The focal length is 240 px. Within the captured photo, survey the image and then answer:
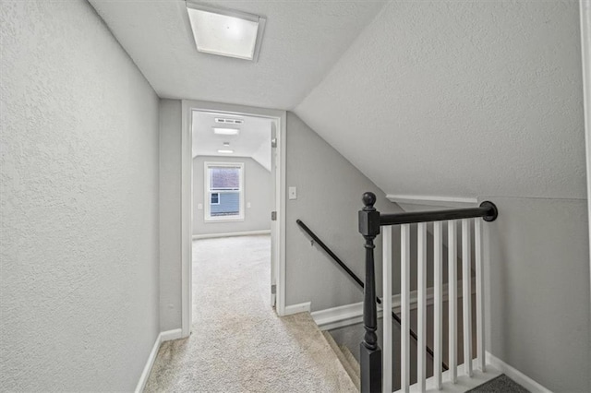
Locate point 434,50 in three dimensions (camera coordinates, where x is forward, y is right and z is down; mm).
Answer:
(1005, 592, -623)

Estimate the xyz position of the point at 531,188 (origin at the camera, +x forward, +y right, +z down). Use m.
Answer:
(1.32, 1.32, -0.04)

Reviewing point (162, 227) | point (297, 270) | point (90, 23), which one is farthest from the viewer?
point (297, 270)

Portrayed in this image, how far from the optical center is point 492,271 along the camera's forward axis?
1.58m

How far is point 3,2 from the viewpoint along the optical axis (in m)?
0.56

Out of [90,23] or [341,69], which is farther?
[341,69]

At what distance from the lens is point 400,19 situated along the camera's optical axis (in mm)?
964

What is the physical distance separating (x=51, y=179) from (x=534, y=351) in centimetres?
246

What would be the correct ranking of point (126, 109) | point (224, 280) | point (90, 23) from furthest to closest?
point (224, 280) → point (126, 109) → point (90, 23)

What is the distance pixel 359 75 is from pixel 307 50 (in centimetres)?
33

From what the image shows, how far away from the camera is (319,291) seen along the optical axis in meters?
2.31

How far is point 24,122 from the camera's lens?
0.64 m

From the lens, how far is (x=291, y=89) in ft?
5.62

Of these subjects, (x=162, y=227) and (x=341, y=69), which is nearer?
(x=341, y=69)

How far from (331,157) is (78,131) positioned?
189cm

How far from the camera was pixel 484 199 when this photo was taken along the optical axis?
1618mm

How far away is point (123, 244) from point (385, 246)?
4.33ft

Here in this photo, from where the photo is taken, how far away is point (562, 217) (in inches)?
49.9

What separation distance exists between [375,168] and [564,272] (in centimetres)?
134

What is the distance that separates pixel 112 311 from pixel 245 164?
5329mm

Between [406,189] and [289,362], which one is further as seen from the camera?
[406,189]

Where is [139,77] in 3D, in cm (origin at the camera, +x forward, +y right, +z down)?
(145, -96, -74)

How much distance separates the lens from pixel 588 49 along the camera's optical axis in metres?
0.35
